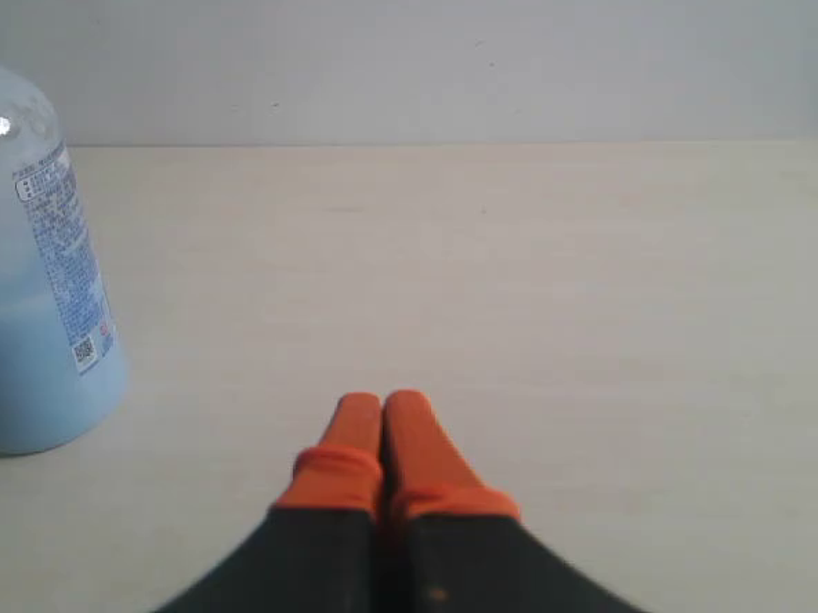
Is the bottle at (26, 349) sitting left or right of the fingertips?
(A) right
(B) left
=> (B)
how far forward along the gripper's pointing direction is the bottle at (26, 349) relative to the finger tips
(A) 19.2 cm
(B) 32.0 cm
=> (A)
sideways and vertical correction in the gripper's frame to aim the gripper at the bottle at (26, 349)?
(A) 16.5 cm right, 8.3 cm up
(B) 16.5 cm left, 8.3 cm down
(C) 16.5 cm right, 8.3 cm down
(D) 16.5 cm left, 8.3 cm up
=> (B)
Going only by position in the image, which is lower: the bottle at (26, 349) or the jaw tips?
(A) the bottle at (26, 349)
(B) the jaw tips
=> (B)
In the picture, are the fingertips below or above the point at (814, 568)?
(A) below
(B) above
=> (B)
